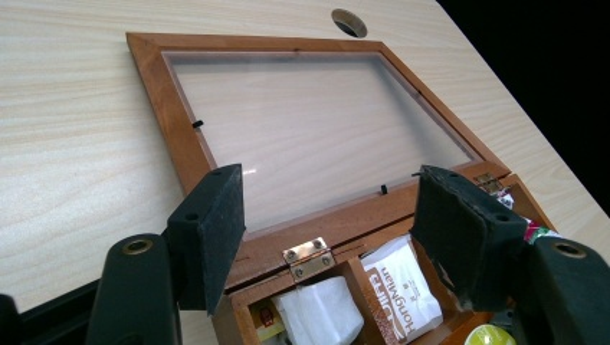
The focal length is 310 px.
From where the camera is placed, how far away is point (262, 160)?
0.745ft

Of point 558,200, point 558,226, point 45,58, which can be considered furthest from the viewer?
point 558,200

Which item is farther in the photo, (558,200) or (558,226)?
(558,200)

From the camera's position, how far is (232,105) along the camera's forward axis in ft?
0.791

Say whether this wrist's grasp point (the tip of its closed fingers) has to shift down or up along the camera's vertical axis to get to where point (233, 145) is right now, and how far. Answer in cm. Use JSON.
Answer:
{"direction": "up", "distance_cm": 2.5}

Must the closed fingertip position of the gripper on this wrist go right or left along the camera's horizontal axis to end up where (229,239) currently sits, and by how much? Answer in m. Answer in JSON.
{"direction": "left", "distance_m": 0.031}

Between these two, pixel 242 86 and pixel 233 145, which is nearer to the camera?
pixel 233 145

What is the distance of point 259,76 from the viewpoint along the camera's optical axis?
268 millimetres

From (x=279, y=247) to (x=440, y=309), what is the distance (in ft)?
0.353

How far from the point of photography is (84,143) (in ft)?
0.599

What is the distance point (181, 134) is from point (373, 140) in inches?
6.91

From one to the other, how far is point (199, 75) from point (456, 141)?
226 mm

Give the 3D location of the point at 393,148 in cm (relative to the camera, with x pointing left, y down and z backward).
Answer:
(-8.5, -2.2, -29.5)

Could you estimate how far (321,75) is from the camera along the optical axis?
0.998 ft

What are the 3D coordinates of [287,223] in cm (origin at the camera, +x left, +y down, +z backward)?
(0.9, 2.7, -16.2)

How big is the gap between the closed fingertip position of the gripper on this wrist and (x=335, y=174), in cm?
13.8

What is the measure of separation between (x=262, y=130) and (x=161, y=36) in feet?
0.324

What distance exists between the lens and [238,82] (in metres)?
0.255

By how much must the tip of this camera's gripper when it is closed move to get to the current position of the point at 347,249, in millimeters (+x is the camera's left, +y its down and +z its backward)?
(-12, 33, -48)

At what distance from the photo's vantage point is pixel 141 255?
0.064 metres

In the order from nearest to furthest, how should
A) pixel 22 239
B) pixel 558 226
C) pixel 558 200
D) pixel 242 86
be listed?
pixel 22 239 < pixel 242 86 < pixel 558 226 < pixel 558 200

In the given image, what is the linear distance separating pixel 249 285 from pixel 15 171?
13.9 centimetres

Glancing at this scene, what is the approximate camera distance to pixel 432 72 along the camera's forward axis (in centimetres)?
40.0

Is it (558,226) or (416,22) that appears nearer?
(558,226)

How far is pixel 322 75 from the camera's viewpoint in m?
0.305

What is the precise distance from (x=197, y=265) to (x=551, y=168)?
1.598 ft

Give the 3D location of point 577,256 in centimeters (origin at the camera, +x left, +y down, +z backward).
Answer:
(-5.4, 1.7, -6.0)
